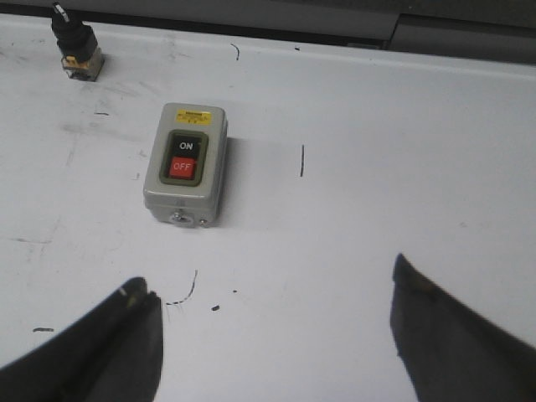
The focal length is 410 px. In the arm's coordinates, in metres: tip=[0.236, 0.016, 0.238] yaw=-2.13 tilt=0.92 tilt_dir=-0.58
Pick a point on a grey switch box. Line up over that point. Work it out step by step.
Grey switch box: at (185, 171)
Where the gripper would land: (269, 396)
Gap right in the image ~ -0.065 m
Gap up in the image ~ 0.154 m
Image right, in the arm's axes = (cos(yaw), sin(yaw)) = (cos(-2.13), sin(-2.13)) = (-0.531, -0.848)
Image up, in the arm's axes = (-sin(yaw), cos(yaw)) = (0.848, -0.531)
Move = gap right * image right + gap up * image up = -0.065 * (-0.531, -0.848) + 0.154 * (0.848, -0.531) = (0.165, -0.027) m
New position = tip + move = (0.236, 0.016) + (0.165, -0.027) = (0.401, -0.011) m
Distance to move = sqrt(0.165**2 + (-0.027)**2) = 0.167 m
Already lined up (within 0.02 m)? 0.167 >= 0.02, so no
